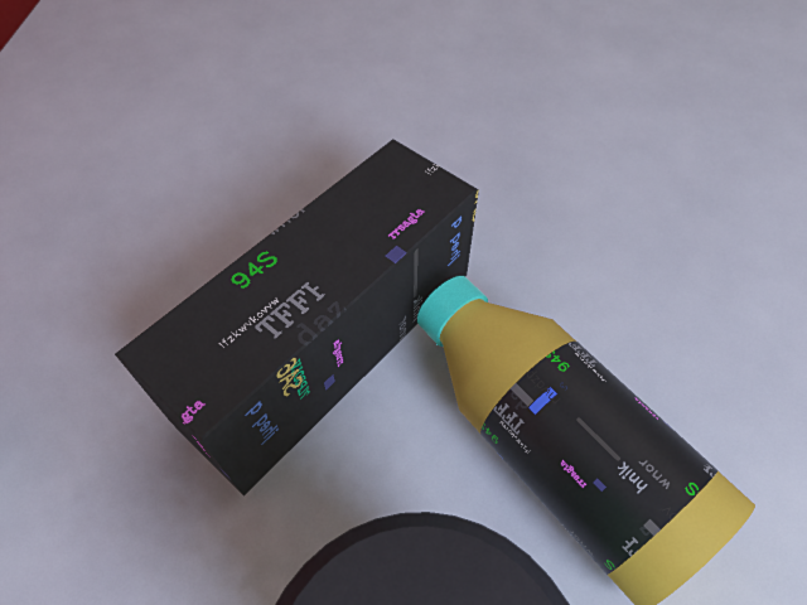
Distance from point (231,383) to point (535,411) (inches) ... 4.2
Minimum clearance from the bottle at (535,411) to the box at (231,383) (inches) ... 0.3
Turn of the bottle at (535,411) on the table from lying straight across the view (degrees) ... 52
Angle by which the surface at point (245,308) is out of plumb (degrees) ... 90
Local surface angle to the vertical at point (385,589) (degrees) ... 90
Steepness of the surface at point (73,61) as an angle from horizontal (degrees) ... 0
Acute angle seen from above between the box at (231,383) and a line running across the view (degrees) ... 49
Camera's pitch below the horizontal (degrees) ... 56
